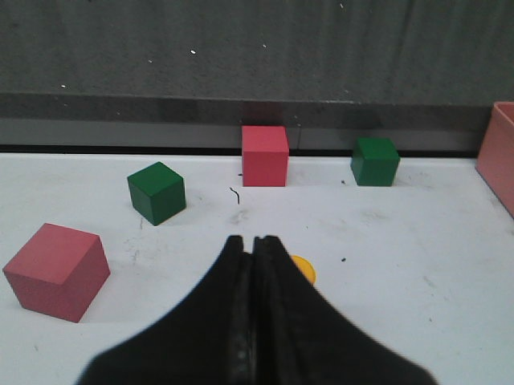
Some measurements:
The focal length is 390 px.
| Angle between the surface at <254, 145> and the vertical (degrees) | 88° |
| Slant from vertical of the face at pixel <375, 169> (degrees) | 1° |
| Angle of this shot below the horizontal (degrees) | 41° |
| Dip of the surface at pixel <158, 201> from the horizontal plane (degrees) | 89° |
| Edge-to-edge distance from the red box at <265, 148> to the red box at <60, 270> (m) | 0.200 meters |
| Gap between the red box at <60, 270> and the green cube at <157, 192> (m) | 0.076 meters |
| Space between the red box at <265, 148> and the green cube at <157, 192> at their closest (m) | 0.083 meters |
